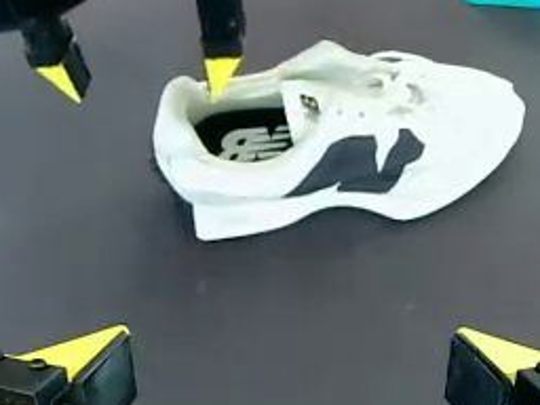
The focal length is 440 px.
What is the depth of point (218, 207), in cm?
30.4
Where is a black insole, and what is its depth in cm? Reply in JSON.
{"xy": [243, 136], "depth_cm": 32.4}
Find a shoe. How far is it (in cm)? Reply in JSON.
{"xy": [393, 136], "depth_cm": 28.7}
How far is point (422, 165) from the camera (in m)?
0.304
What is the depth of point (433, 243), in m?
0.328
